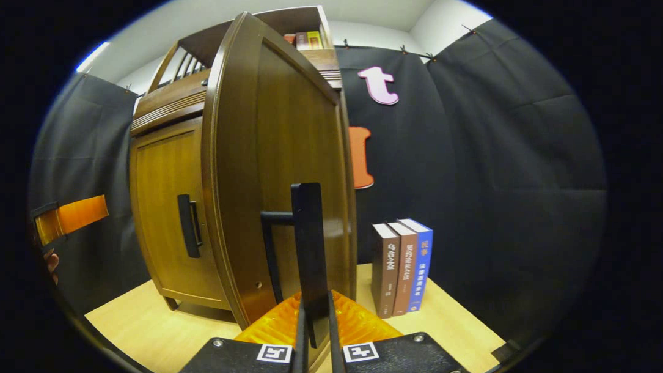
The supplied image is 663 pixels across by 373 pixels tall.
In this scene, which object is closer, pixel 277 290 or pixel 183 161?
pixel 277 290

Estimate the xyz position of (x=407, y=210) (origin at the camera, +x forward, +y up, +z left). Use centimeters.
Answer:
(91.4, -12.8, -37.8)

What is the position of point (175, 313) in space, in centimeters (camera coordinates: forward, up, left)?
(34.1, -45.9, 49.5)

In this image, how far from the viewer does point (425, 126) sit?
0.927m

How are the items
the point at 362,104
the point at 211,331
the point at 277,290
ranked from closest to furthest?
1. the point at 277,290
2. the point at 211,331
3. the point at 362,104

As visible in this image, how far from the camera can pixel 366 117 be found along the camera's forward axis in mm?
917

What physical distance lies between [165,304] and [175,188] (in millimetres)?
523

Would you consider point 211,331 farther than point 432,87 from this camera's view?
No

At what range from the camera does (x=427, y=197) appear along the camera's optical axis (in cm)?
91.8

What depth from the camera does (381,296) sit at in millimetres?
408

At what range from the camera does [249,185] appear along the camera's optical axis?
0.445 feet

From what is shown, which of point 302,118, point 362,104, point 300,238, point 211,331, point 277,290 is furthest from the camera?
point 362,104

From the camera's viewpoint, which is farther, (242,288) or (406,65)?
(406,65)

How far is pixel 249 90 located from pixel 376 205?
33.36 inches

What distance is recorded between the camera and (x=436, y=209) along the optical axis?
0.917 m

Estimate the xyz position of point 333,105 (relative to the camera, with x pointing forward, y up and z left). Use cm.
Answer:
(34.8, 17.6, -0.8)

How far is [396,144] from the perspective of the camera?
0.920 metres

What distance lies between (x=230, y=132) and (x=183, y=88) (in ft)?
1.463

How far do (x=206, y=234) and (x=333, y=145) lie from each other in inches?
13.09

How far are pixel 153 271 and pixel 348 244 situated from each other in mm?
564

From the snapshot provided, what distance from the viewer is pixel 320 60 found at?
0.355m

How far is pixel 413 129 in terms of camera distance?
92.6cm

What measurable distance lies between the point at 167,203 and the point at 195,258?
16.2 centimetres
